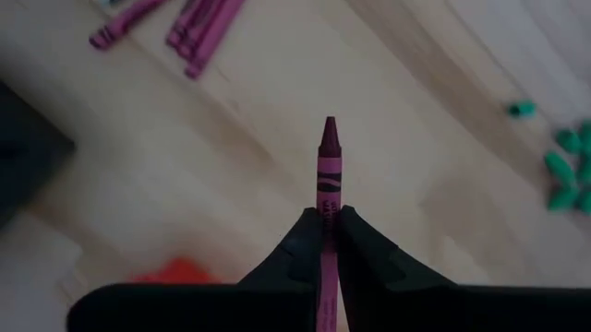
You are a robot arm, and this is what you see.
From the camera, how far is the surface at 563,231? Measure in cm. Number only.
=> 23.8
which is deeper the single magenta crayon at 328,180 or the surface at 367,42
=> surface at 367,42
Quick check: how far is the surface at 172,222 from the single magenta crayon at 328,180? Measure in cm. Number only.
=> 15.5
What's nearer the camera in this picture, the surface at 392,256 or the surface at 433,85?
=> surface at 392,256
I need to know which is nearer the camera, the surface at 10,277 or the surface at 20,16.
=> surface at 20,16
